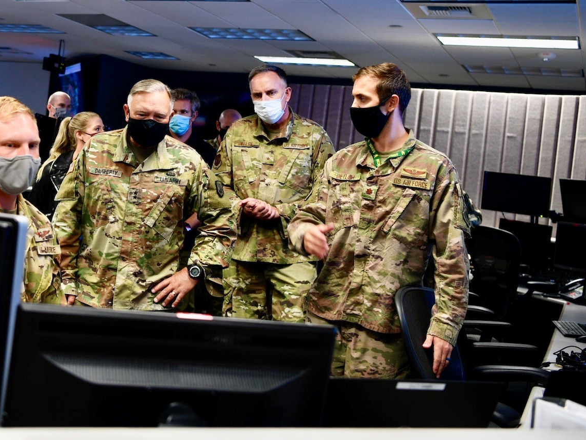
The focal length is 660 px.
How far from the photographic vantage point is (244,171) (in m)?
3.31

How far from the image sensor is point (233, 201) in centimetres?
317

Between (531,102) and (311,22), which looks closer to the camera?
(311,22)

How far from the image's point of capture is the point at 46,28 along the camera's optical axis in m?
9.09

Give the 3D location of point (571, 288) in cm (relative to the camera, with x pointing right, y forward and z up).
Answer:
(209, 498, -51)

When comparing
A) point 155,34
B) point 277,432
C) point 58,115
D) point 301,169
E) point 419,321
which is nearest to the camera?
point 277,432

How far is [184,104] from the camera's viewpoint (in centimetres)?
426

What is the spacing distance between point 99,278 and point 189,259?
13.4 inches

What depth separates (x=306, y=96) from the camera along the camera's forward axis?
1011 centimetres

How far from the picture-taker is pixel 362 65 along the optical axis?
915 cm

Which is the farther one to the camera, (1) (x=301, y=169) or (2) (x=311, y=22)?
(2) (x=311, y=22)

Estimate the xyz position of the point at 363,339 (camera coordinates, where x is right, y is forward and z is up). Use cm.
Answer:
(24, 230, -41)

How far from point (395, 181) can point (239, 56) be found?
24.8 ft

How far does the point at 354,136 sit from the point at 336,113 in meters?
0.49

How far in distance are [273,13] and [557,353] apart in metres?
4.59

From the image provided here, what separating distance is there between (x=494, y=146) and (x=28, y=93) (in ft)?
32.2

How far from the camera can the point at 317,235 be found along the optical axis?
205cm

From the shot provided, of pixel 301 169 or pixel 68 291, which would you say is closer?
pixel 68 291

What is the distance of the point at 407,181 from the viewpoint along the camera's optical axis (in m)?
2.28

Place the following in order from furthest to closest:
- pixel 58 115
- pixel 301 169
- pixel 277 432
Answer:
pixel 58 115
pixel 301 169
pixel 277 432

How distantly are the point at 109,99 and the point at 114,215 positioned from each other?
9.39m

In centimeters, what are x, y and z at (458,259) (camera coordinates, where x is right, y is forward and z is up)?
(55, 220, -13)

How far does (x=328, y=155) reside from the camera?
331 centimetres
